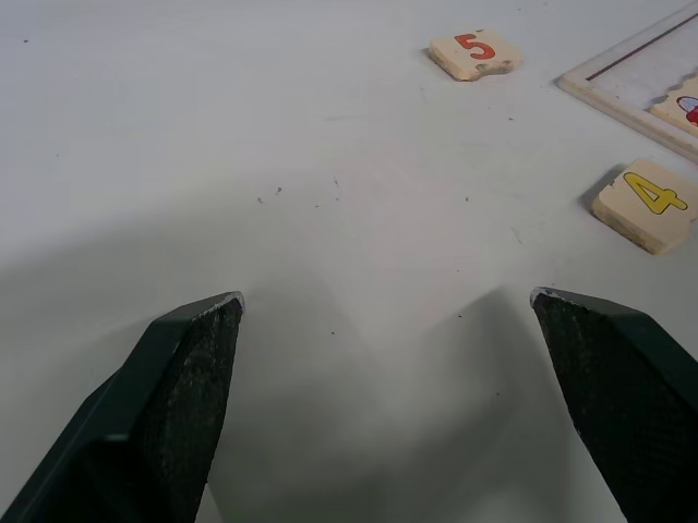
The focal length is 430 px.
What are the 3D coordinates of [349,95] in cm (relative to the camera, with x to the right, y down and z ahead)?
(-0.1, -6.5, 16.5)

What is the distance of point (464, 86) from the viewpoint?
17.7 cm

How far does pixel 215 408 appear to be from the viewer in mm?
79

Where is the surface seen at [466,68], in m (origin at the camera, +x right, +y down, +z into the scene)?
(0.049, -0.084, 0.183)

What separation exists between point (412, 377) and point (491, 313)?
0.029m

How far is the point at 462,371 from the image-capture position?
0.101m

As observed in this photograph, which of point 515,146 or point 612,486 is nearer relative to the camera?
point 612,486

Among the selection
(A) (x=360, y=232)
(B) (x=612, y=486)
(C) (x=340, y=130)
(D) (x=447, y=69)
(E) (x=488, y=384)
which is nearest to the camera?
(B) (x=612, y=486)

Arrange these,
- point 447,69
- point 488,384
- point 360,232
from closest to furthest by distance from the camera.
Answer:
point 488,384
point 360,232
point 447,69

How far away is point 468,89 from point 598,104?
0.056m

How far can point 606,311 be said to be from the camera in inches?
3.00

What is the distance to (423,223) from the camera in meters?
0.128

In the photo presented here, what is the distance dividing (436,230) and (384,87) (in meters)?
0.076

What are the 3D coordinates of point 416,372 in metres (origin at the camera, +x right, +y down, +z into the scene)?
(0.015, 0.026, 0.100)

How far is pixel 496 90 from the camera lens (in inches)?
6.97

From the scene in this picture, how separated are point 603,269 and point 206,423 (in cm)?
11.5

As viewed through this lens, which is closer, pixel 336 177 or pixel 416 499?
pixel 416 499

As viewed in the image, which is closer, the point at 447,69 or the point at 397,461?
the point at 397,461

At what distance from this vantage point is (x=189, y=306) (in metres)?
0.084

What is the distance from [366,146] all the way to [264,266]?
6.0 cm

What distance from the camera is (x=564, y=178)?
14.8 cm

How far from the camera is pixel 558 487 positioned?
0.087 meters
